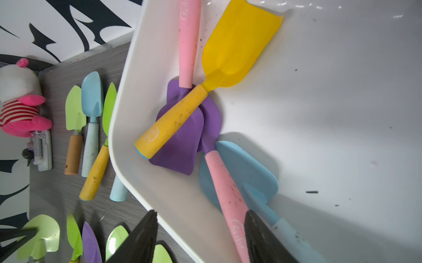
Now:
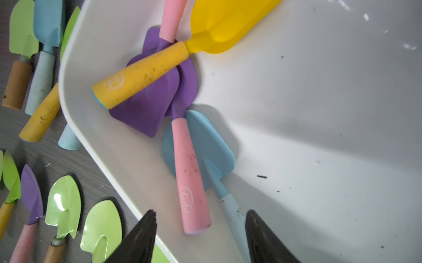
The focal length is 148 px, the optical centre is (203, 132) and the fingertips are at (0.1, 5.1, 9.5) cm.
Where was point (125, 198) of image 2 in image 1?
[179, 241]
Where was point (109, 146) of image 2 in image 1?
[156, 192]
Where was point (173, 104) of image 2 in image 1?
[203, 140]
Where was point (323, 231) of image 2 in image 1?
out of view
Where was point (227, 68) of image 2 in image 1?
[245, 94]
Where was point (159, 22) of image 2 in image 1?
[176, 74]
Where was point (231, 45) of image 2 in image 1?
[244, 74]
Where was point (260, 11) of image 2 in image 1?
[264, 39]
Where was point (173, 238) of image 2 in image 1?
out of view
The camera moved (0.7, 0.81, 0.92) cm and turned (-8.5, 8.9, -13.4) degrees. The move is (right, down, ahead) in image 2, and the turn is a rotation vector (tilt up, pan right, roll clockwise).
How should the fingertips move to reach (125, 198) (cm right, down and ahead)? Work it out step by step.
Same point in image 1: (179, 241)
Lens distortion: small, but non-square pixels can throw off triangulation
Depth by eye ~ 12.6 cm
Right of the camera ~ -6.6 cm
Down from the camera ~ 5.3 cm
From the fingertips = (right, down, depth) - fingertips = (-6.6, 5.3, 12.6) - (0.1, 5.1, 9.5) = (-6.7, 0.2, 3.1) cm
Between the fingers? no
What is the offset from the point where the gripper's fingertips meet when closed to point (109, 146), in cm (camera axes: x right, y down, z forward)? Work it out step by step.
Same point in image 1: (156, 192)
Lens distortion: small, but non-square pixels can throw off triangulation
Depth by eye ~ 15.2 cm
Right of the camera = (x - centre x) * depth / focal length = (109 - 203) * 15.2 / 148 = -9.7 cm
Down from the camera = (y - centre y) * depth / focal length = (146 - 132) * 15.2 / 148 = 1.4 cm
From the fingertips = (right, down, depth) - fingertips = (-9.7, 1.4, 15.2) - (0.1, 5.1, 9.5) = (-9.8, -3.7, 5.7) cm
Between the fingers? no
